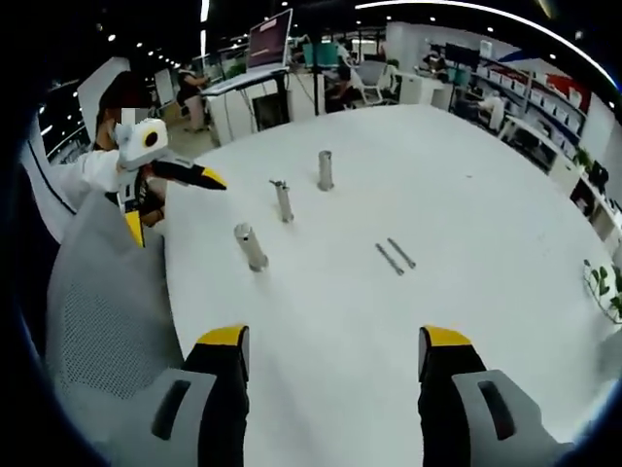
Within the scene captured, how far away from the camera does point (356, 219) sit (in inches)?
11.22

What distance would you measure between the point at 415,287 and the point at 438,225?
0.117 metres

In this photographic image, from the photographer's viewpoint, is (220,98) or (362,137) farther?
(220,98)

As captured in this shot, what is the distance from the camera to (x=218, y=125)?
1.631 meters

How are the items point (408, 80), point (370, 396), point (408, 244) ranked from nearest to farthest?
point (370, 396), point (408, 244), point (408, 80)

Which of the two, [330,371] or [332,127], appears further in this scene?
[332,127]

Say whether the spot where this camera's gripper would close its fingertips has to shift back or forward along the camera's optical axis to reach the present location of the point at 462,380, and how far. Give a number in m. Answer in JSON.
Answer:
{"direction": "back", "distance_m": 0.075}

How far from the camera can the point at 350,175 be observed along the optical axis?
355 mm

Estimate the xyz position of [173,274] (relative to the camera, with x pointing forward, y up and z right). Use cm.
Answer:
(23.2, -5.1, -21.2)

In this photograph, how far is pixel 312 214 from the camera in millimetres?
295

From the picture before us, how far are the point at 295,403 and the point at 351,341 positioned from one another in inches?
3.23

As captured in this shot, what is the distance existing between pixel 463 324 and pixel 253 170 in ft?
1.415

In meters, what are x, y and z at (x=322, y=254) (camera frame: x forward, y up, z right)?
(0.249, -0.019, -0.002)

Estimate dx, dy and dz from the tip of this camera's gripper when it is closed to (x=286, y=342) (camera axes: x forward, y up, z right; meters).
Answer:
(0.057, -0.041, -0.041)

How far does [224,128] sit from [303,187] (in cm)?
194.7

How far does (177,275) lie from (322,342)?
214 millimetres

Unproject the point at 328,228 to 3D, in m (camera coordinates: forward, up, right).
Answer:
(0.276, 0.014, 0.006)

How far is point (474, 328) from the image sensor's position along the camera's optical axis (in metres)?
0.174

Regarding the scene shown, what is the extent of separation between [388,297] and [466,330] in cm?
10.5

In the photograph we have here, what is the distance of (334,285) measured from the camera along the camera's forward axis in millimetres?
222

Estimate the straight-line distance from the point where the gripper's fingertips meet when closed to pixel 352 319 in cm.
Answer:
7.8

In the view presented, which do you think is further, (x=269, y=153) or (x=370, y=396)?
(x=269, y=153)

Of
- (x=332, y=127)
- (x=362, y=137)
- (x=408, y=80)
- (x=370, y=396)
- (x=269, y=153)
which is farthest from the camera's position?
(x=408, y=80)

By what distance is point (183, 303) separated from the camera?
206 millimetres

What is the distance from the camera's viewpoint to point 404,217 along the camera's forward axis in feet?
0.938

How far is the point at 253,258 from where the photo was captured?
21.9 centimetres

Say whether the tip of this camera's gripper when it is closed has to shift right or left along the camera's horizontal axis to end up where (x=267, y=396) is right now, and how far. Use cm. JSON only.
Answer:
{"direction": "left", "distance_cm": 5.7}
